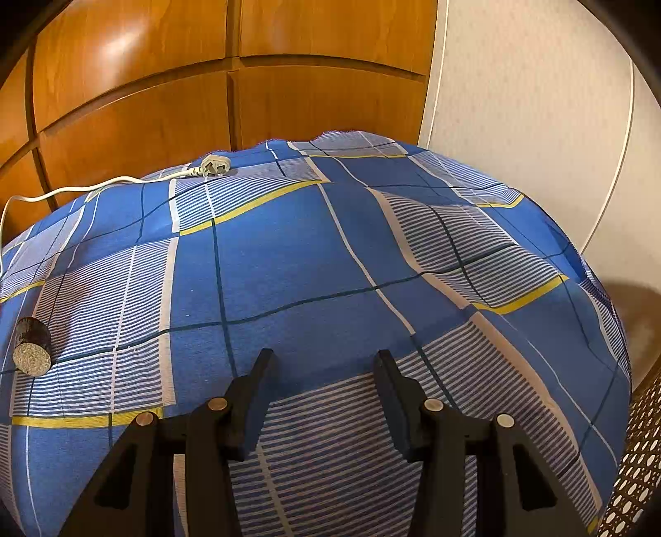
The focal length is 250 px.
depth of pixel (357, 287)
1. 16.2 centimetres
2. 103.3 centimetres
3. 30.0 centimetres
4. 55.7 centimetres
1
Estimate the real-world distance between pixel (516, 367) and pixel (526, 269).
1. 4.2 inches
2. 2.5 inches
1
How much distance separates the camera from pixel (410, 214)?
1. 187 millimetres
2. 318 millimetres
1
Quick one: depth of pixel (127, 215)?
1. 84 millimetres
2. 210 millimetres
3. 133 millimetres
2
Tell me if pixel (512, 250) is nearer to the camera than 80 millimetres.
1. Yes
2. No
2
